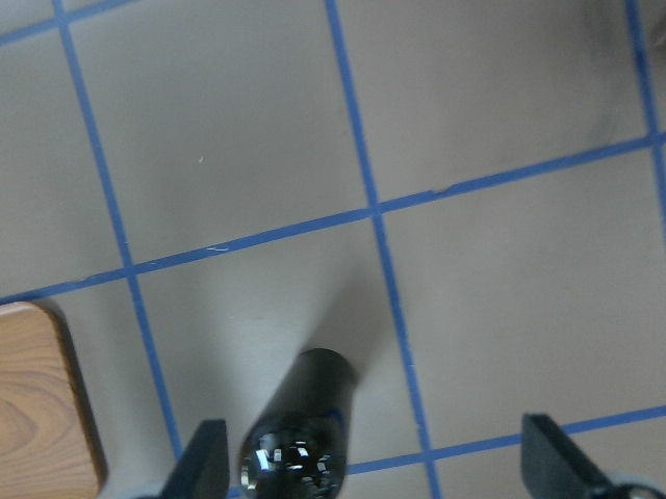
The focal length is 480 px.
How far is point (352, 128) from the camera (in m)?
0.434
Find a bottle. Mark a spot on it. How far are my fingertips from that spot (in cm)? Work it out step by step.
Where the fingertips would meet: at (370, 423), depth ~ 16.0 cm
Bottle: at (295, 447), depth ~ 29.9 cm
Forward = object depth - fingertip depth = 29.9 - 16.0 = 13.9 cm
Right of the fingertips ~ -3.7 cm
Down from the fingertips ~ 6.5 cm
Distance = sqrt(forward**2 + right**2 + down**2) = sqrt(13.9**2 + (-3.7)**2 + 6.5**2) = 15.8 cm
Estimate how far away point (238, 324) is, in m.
0.464
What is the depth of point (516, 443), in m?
0.452
